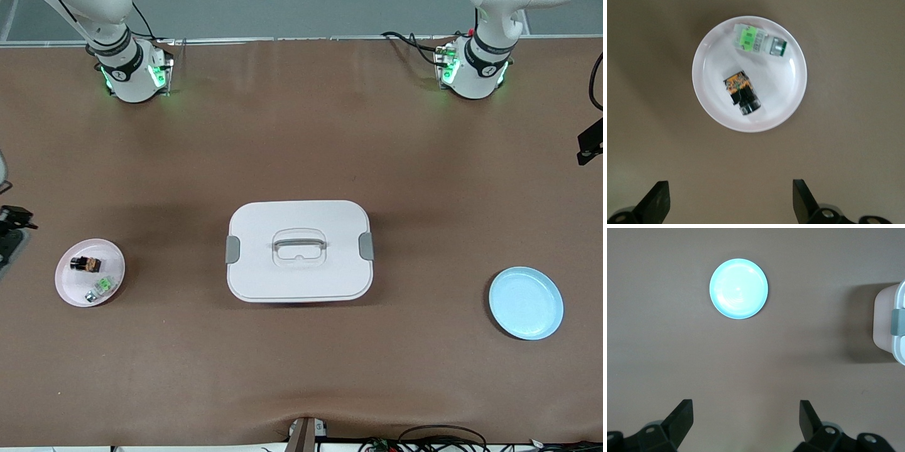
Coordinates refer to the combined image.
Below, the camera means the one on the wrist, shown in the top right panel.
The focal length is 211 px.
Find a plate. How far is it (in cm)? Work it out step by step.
Position in the image: (712, 76)
Edges: (708, 33), (791, 115)
Size in the image = √((791 - 708)² + (115 - 33)²) = 117 px
Physical size ≈ 18.5 cm
Depth = focal length × physical size / size in the image = 211 × 18.5 / 117 = 33.4 cm
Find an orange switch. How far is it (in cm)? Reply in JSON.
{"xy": [742, 92], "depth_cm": 32.9}
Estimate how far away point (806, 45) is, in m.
0.322
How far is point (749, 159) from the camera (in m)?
0.393
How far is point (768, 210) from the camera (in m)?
0.420
